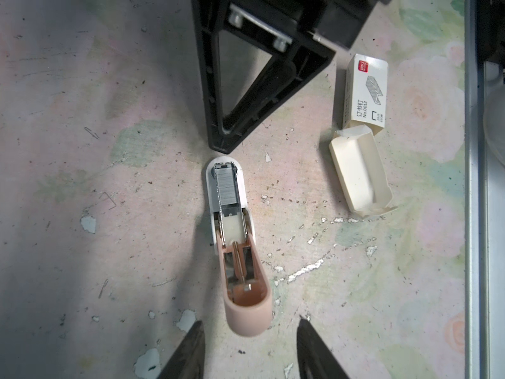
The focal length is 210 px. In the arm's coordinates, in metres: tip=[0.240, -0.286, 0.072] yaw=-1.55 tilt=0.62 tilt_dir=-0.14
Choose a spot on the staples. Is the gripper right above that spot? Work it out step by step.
Staples: pixel (225, 189)
Going straight down, the gripper lands at: (248, 328)
Offset right in the image ≈ -0.010 m
Offset up in the image ≈ 0.067 m
Image right, in the arm's axes = (cos(yaw), sin(yaw)) = (cos(-1.55), sin(-1.55)) = (0.021, -1.000)
Image up, in the arm's axes = (-sin(yaw), cos(yaw)) = (1.000, 0.021)
Move = offset right × image right + offset up × image up = -0.010 × (0.021, -1.000) + 0.067 × (1.000, 0.021) = (0.067, 0.011) m
Goal = tip + move = (0.240, -0.286) + (0.067, 0.011) = (0.307, -0.275) m
Length of the move = √(0.067² + 0.011²) = 0.068 m
Lined up (within 0.02 m)? 0.068 ≥ 0.02, so no
